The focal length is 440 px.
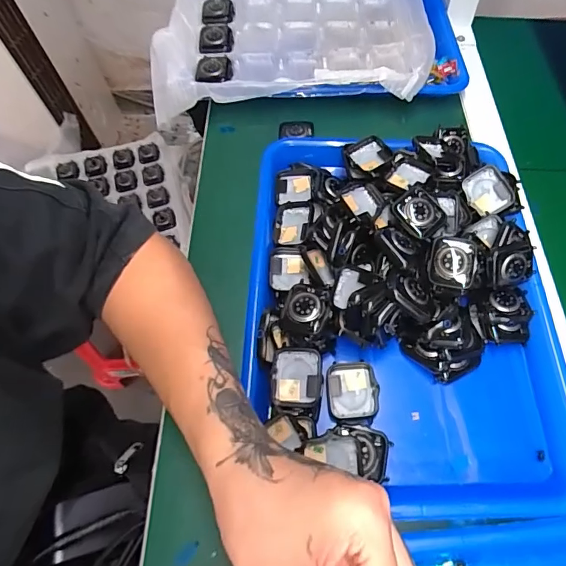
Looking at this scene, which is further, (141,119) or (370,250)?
(141,119)

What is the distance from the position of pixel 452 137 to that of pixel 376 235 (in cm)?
15.4

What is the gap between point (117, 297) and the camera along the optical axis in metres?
0.344

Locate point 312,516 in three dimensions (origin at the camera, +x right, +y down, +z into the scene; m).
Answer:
(0.015, 0.109, 0.219)

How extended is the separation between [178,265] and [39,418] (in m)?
0.135

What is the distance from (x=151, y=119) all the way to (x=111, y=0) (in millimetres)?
350

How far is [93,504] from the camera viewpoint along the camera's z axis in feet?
1.384

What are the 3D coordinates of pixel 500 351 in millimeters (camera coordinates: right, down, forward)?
(185, 57, 357)

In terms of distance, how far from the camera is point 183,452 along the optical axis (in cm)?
34.4

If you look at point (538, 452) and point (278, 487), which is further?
point (538, 452)

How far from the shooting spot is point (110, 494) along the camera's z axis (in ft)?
1.419

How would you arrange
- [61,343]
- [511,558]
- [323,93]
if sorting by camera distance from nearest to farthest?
1. [511,558]
2. [61,343]
3. [323,93]

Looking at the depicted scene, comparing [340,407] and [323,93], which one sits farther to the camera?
[323,93]

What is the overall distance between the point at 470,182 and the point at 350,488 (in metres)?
0.278

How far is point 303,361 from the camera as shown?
1.134 ft

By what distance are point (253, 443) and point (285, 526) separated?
47 millimetres

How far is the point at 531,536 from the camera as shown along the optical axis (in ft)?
0.931

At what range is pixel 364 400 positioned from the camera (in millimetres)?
346

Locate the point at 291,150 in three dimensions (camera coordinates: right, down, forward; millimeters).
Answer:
(9, -137, 440)

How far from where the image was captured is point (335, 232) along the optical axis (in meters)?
0.371

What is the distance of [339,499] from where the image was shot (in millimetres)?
220

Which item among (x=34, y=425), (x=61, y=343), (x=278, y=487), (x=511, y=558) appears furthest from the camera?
(x=61, y=343)

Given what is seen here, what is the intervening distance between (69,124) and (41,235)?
3.442ft
